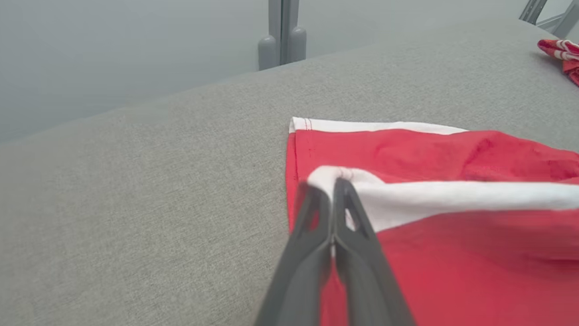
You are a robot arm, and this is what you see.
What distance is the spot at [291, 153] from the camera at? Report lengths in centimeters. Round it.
29 cm.
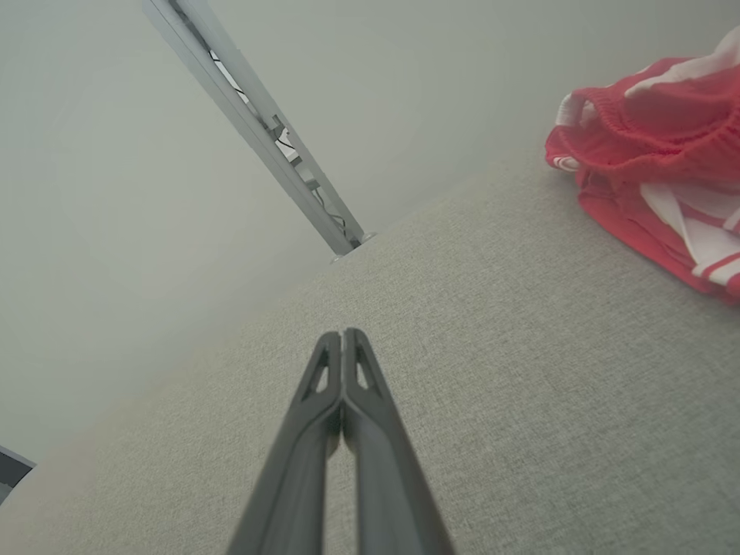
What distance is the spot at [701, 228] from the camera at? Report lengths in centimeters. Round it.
19 cm.
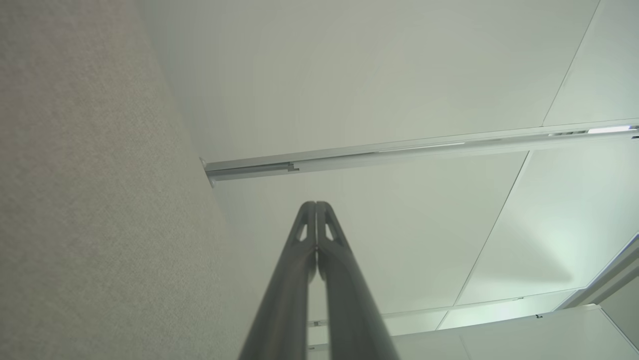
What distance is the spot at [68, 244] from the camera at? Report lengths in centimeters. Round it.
15 cm.
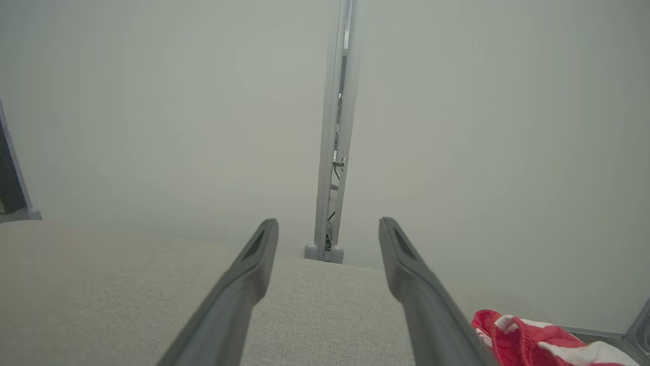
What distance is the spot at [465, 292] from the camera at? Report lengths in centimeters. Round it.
38 cm.
